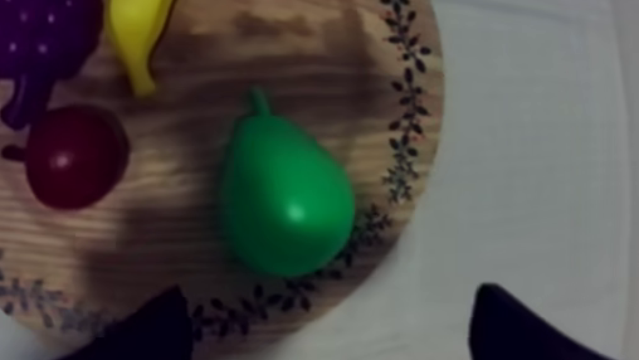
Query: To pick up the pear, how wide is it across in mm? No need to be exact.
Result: I'd put it at 67 mm.
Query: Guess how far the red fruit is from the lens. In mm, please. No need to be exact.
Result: About 176 mm from the camera.
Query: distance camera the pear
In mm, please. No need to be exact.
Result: Maybe 198 mm.
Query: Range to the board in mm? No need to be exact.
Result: The depth is 269 mm.
